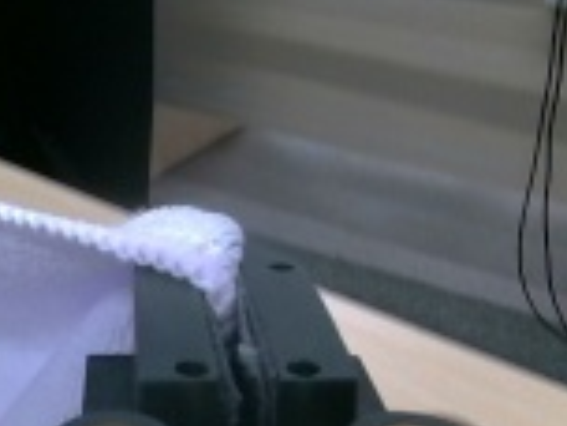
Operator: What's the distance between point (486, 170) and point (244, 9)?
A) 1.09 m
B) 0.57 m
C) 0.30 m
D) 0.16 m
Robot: B
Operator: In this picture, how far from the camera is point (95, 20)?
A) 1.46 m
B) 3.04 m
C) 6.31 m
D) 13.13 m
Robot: A
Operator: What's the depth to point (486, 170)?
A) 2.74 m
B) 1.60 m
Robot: B
